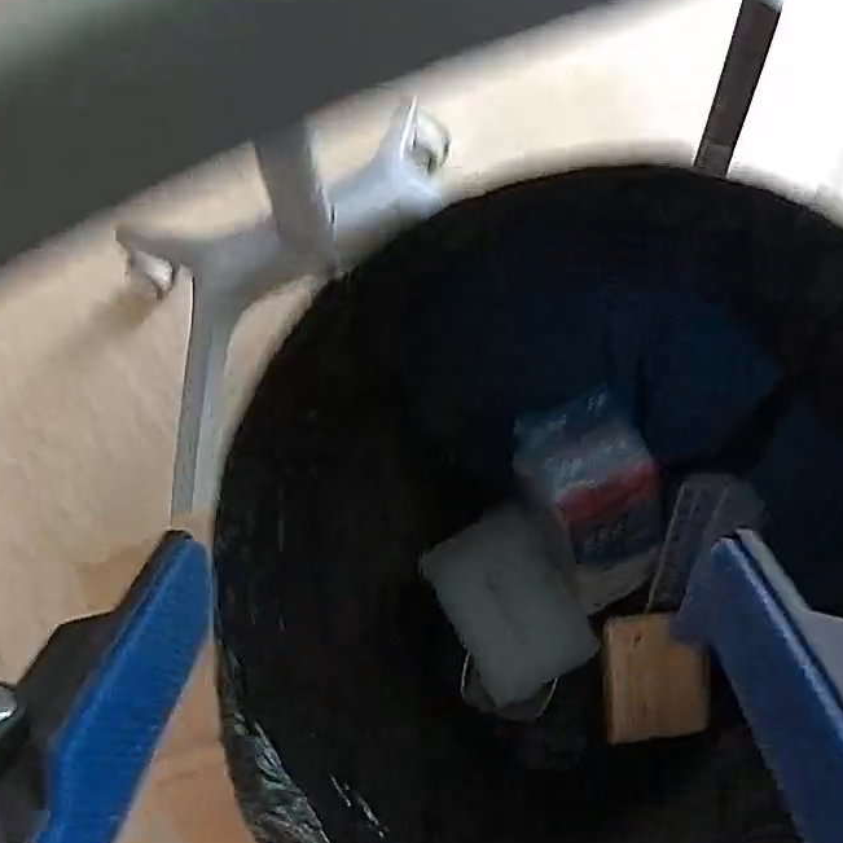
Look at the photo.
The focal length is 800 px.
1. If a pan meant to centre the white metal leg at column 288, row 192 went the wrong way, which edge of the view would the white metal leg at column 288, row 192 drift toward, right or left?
left
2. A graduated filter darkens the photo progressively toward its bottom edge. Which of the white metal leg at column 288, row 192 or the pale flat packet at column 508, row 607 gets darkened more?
the pale flat packet
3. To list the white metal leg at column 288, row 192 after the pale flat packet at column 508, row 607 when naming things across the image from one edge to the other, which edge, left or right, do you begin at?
right
